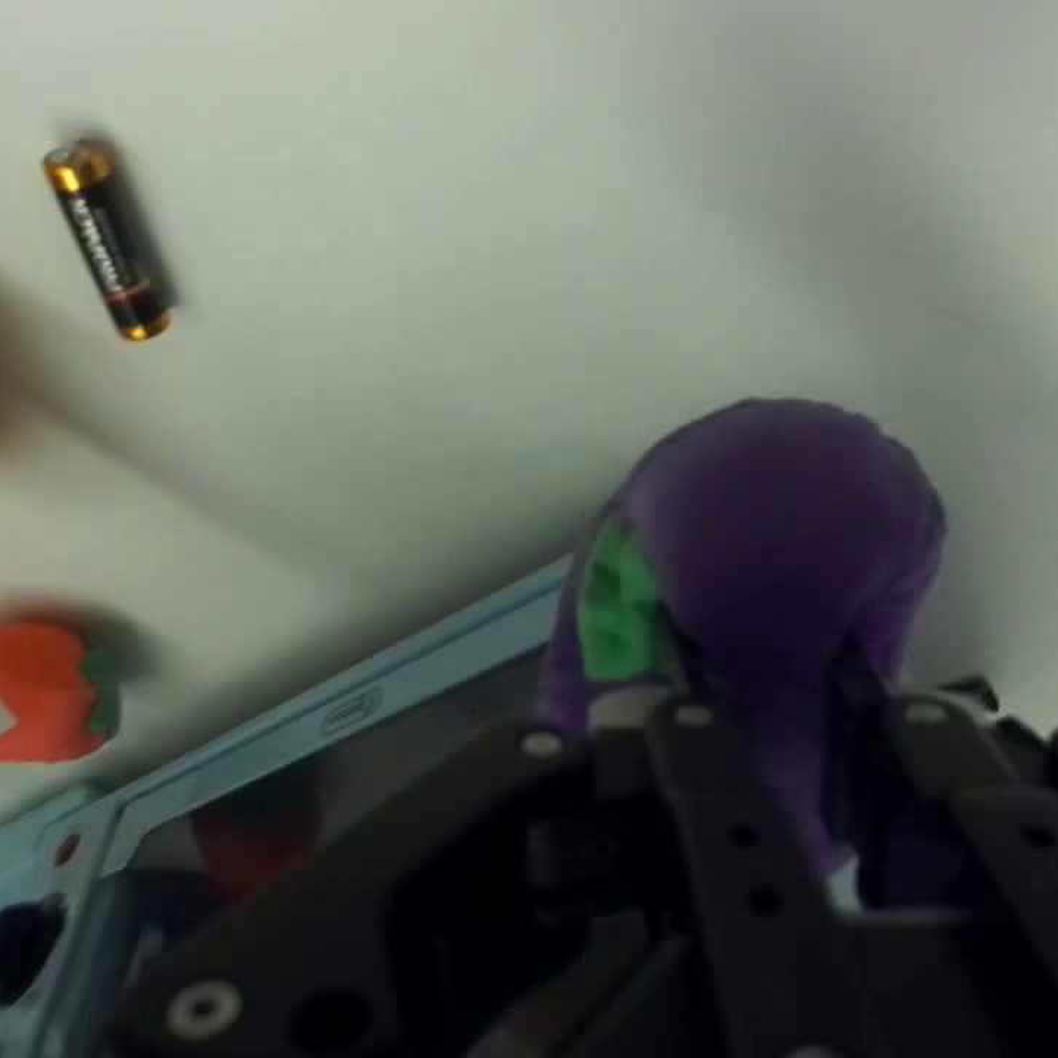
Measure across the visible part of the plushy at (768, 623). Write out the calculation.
Real size ≈ 5.6 cm
Endpoints: (573, 562), (901, 666)
Size in pixels = √((901 - 573)² + (666 - 562)²) = 344 px
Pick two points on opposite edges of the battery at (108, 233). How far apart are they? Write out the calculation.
Real size ≈ 4.9 cm
Endpoints: (71, 145), (153, 337)
Size in pixels = √((153 - 71)² + (337 - 145)²) = 209 px
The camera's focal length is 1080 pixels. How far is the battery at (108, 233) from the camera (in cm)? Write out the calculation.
Distance from the camera = focal length · real size / size in pixels = 1080 · 4.9 / 209 = 25.3 cm
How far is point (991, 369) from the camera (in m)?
0.288
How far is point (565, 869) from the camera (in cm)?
12.0
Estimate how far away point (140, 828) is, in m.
0.377
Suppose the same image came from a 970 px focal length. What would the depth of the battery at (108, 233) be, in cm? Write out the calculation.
Distance from the camera = focal length · real size / size in pixels = 970 · 4.9 / 209 = 22.7 cm
